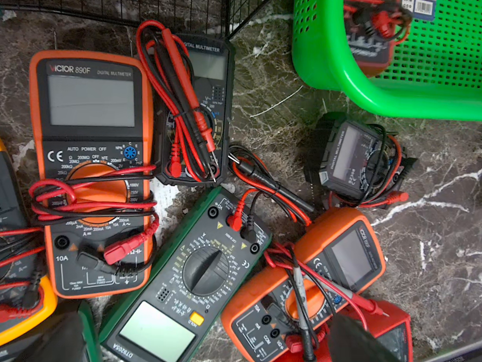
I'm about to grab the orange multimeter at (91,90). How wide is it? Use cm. approx. 7 cm
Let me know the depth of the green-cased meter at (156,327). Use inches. approx. 9 in
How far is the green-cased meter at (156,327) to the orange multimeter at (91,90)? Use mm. approx. 192 mm
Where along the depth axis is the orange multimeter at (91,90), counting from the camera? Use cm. approx. 18 cm
